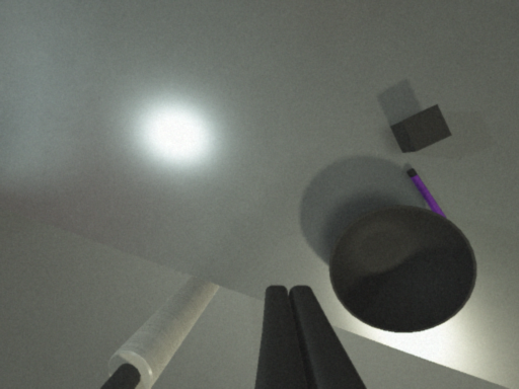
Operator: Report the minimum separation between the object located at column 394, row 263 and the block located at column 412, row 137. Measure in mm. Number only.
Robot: 62
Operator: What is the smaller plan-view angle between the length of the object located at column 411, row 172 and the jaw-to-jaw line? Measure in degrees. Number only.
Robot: 55
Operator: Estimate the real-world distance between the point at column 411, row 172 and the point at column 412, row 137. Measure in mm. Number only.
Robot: 52
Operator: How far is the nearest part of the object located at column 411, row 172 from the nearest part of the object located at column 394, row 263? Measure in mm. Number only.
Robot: 24
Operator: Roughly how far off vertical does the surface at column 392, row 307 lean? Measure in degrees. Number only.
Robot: 32
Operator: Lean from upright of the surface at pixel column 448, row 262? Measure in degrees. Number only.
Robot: 30
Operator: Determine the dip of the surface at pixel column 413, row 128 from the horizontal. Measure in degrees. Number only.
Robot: 1
